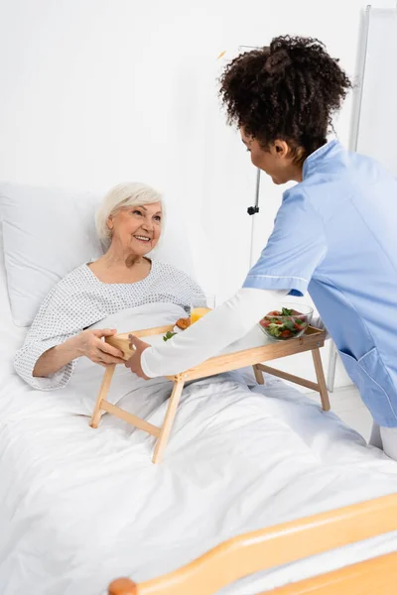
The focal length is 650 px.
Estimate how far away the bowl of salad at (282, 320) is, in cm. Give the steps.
Endpoints: (261, 327), (312, 311)
Real size ≈ 14.6 cm
Apparent size = √((312 − 261)² + (327 − 311)²) = 53 px
Distance from the camera = focal length × real size / apparent size = 650 × 14.6 / 53 = 179.1 cm
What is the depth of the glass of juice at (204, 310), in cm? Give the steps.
Endpoints: (189, 317), (215, 299)
Real size ≈ 9.9 cm
Apparent size = √((215 − 189)² + (317 − 299)²) = 32 px
Distance from the camera = focal length × real size / apparent size = 650 × 9.9 / 32 = 201.1 cm
